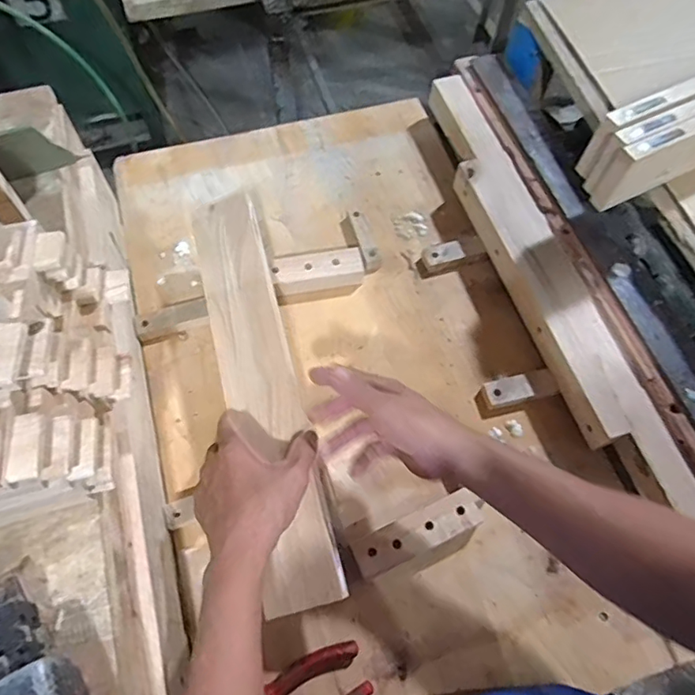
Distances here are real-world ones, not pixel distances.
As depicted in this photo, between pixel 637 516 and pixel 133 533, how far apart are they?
41.9 centimetres

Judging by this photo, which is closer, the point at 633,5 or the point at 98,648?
the point at 98,648

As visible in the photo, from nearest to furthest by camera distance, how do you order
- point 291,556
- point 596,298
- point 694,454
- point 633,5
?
point 291,556 → point 694,454 → point 596,298 → point 633,5

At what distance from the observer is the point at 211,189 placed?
0.779 meters

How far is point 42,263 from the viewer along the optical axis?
0.429m

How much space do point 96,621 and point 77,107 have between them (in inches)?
65.70

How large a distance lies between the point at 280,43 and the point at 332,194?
1.612 ft

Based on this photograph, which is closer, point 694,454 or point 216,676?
point 216,676

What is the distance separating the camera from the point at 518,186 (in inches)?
27.97

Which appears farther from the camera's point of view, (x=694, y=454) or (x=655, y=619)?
(x=694, y=454)

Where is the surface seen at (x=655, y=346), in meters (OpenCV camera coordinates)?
(0.347, -0.001, 0.597)

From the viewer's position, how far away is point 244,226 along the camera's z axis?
2.046 feet

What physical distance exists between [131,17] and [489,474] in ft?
4.176

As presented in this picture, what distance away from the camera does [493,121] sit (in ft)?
2.463

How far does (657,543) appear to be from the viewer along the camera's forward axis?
393 millimetres

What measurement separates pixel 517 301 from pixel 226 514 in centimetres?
44.1

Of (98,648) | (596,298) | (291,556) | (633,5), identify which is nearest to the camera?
(98,648)

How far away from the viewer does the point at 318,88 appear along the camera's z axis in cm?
193.2

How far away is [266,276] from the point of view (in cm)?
60.5

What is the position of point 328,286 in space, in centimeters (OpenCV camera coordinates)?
(-2.5, -8.0, 69.6)

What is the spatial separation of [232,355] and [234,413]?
0.067 metres

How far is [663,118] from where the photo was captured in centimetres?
55.0

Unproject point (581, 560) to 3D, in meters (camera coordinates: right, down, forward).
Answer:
(0.188, 0.171, 0.425)
